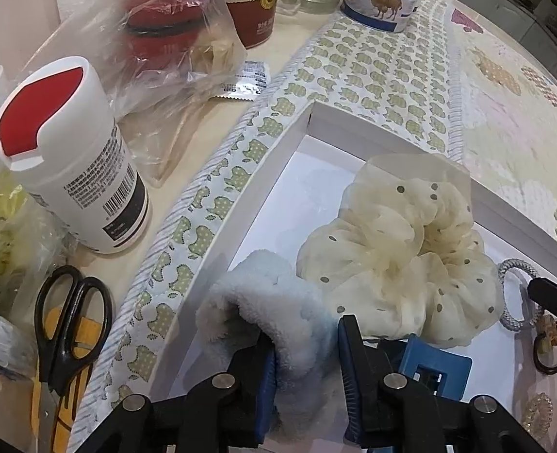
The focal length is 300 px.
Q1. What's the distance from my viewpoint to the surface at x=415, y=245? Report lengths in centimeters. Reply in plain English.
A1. Around 15.2 centimetres.

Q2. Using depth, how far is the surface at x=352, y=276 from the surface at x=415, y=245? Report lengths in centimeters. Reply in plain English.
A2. About 4.1 centimetres.

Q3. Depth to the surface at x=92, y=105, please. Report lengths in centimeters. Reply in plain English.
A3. 9.2 centimetres or so.

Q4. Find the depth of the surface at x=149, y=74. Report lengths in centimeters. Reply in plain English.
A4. 17.4 centimetres, roughly.

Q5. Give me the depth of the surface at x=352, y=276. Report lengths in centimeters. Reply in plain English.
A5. Around 14.5 centimetres.

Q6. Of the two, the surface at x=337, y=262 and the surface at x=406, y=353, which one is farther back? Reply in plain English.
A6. the surface at x=337, y=262

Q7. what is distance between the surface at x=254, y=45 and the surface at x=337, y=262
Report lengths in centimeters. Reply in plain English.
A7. About 24.7 centimetres.

